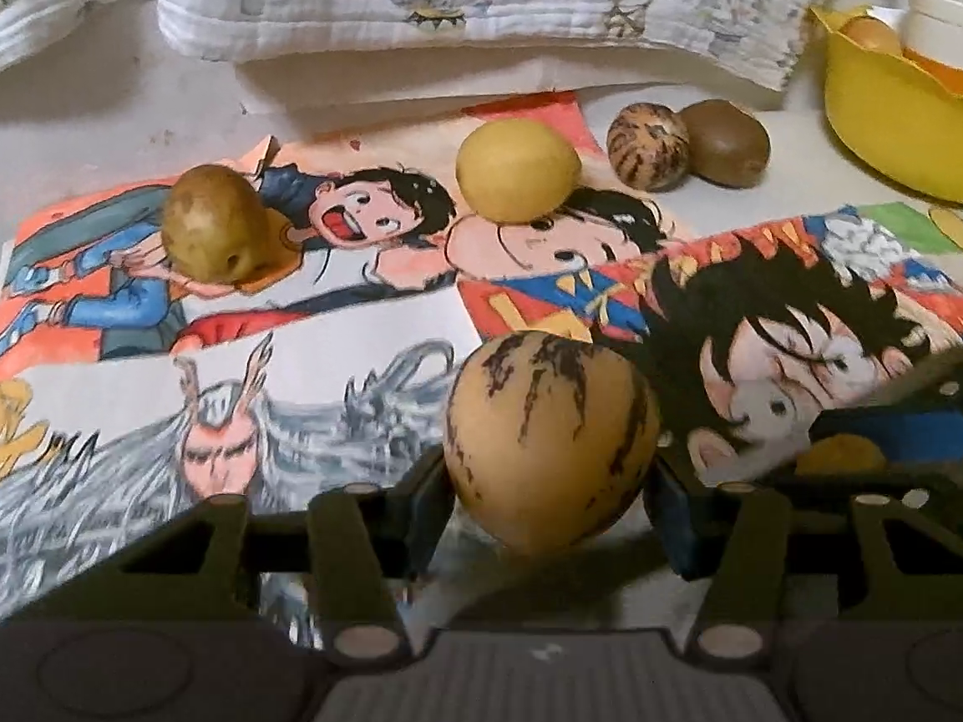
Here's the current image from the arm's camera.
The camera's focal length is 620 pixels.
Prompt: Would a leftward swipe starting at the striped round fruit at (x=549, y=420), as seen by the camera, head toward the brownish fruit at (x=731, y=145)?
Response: no

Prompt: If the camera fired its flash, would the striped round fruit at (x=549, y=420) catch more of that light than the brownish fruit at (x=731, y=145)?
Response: yes

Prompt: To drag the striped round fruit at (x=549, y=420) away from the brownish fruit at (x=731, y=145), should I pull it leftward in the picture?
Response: yes

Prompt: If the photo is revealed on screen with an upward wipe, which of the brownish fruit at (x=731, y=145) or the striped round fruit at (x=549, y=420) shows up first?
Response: the striped round fruit

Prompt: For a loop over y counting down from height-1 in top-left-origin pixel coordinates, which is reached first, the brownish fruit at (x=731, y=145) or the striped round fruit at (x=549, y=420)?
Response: the striped round fruit

